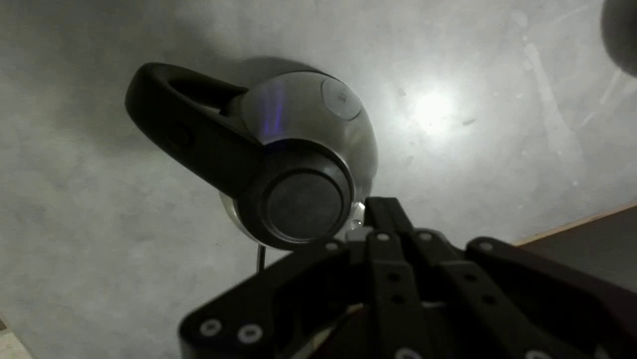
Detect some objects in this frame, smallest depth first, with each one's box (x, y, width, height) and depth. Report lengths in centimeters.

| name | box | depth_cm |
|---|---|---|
| silver electric kettle | [125, 63, 253, 187] | 21.8 |
| dark round object | [235, 140, 117, 110] | 22.0 |

